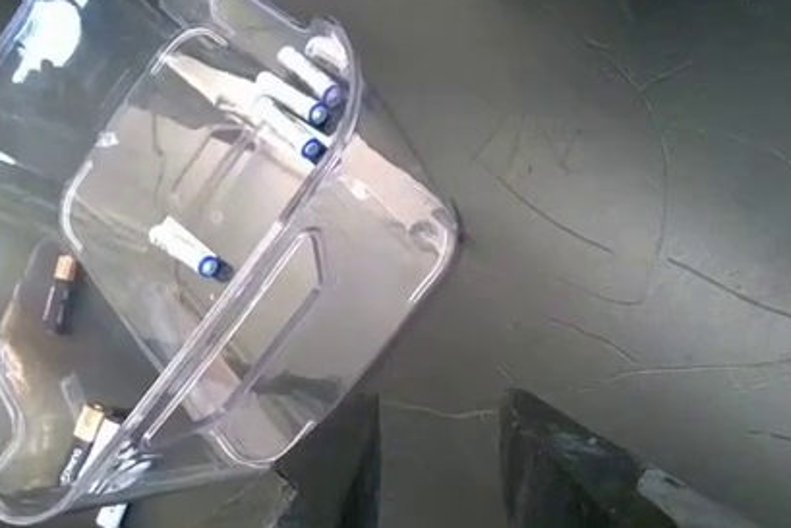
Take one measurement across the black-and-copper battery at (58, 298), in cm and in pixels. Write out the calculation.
Physical size ≈ 4.3 cm
Edge pixels: (51, 330), (70, 255)
Size in pixels = √((70 − 51)² + (330 − 255)²) = 77 px
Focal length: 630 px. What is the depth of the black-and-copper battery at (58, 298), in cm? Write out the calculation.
Distance from the camera = focal length × physical size / size in pixels = 630 × 4.3 / 77 = 35.2 cm
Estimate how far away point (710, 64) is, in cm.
21.9
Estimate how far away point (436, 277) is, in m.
0.248
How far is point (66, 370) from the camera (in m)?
0.337
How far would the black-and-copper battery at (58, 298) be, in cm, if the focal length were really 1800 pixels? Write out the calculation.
Distance from the camera = focal length × physical size / size in pixels = 1800 × 4.3 / 77 = 100.5 cm
